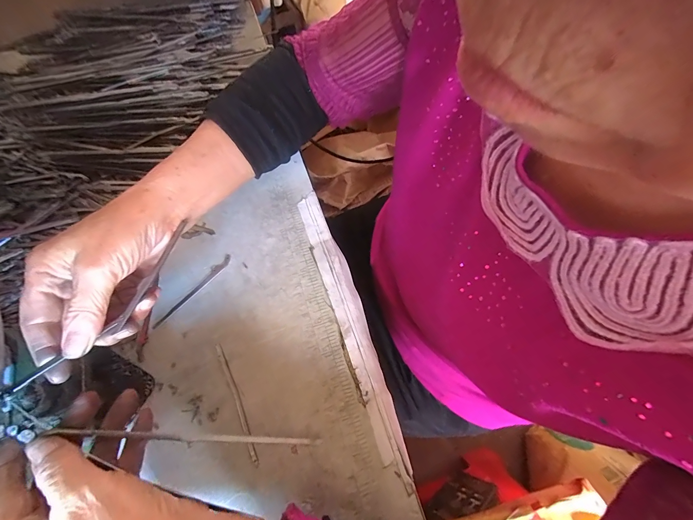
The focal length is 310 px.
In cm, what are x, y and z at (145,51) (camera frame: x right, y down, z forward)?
(-24.3, -25.2, 37.3)

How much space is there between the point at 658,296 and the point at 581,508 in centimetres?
41.9

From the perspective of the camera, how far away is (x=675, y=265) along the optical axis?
0.409 ft

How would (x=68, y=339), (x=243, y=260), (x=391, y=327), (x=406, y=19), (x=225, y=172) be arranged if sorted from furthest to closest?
1. (x=391, y=327)
2. (x=243, y=260)
3. (x=225, y=172)
4. (x=406, y=19)
5. (x=68, y=339)

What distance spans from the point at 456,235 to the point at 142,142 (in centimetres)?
33.0

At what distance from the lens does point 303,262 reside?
29.6 cm

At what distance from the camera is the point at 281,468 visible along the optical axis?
0.234 metres

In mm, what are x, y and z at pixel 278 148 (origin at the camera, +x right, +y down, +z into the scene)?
(-68, -113, 311)

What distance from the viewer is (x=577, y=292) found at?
16.2 cm

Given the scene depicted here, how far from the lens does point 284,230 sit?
309mm

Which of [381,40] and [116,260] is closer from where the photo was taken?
[116,260]

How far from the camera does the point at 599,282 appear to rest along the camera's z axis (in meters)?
0.147

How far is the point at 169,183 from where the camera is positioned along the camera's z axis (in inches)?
9.17

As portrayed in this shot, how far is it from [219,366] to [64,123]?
0.314m

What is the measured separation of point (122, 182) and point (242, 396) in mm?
258

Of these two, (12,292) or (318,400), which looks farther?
(12,292)

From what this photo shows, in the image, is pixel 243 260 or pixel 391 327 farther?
pixel 391 327

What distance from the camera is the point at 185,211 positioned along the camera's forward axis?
25.2 centimetres

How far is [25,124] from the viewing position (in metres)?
0.333

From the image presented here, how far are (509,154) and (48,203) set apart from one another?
418 mm

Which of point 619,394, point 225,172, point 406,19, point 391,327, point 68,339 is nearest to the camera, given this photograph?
point 619,394

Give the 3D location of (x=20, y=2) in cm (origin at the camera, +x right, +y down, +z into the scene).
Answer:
(-40.0, -31.6, 37.9)

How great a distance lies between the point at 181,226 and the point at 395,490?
261 millimetres
